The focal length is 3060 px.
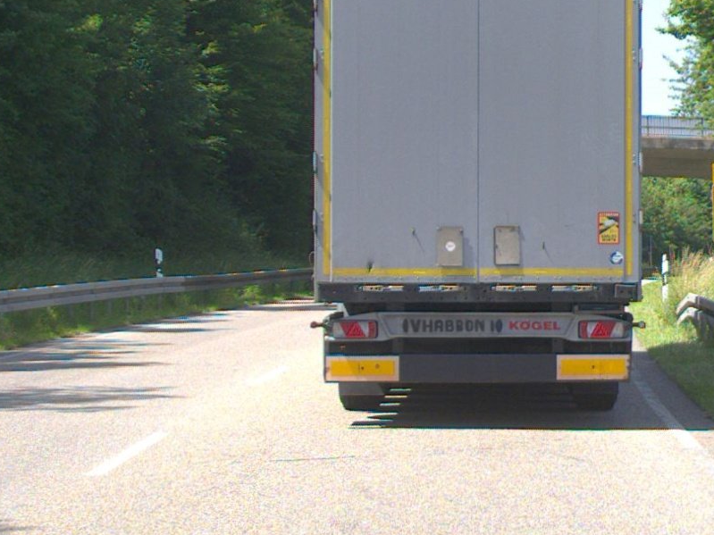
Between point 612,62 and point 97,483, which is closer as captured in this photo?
point 97,483

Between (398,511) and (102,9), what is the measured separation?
196 feet

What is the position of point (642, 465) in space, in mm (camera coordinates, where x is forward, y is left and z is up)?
(20125, -1886, -1300)

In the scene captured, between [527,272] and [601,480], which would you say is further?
[527,272]

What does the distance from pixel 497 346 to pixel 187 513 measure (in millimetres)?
9382

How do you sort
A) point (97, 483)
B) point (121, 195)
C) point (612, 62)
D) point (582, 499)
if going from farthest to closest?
point (121, 195) → point (612, 62) → point (97, 483) → point (582, 499)

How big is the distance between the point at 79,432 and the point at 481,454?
3666mm

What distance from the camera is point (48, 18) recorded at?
211ft

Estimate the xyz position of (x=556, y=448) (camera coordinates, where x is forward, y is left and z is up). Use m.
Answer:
(21.46, -1.40, -1.27)

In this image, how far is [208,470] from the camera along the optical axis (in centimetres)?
1944

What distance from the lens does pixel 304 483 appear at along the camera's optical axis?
1867cm

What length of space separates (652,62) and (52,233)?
47.7 m

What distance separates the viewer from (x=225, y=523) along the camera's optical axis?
52.8ft

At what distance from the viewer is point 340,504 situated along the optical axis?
17.2 meters

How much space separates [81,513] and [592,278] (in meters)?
7.33

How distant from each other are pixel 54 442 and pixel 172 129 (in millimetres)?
58448

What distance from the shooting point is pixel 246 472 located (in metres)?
19.5

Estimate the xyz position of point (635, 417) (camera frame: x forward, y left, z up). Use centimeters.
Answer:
(2546, -232, -124)

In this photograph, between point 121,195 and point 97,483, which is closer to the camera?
point 97,483

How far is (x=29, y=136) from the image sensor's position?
217ft

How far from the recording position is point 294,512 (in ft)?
54.9

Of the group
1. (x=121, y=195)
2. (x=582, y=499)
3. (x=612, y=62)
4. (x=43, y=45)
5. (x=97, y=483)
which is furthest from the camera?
(x=121, y=195)

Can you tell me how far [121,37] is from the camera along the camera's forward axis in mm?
67707
